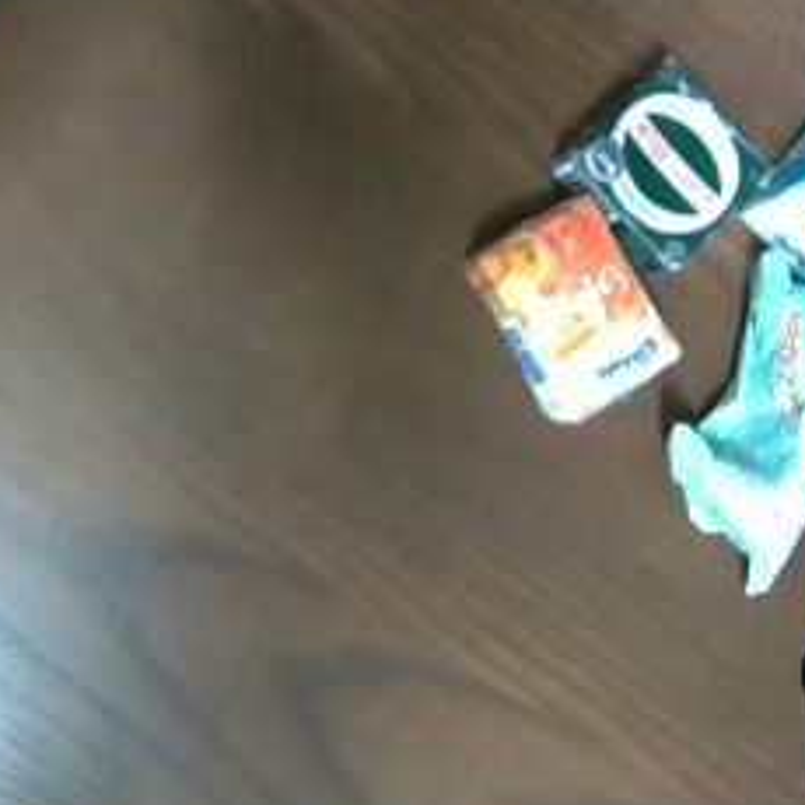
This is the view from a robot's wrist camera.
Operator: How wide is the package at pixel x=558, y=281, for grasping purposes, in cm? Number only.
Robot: 5.4
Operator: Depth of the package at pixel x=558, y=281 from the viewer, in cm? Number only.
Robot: 43.0
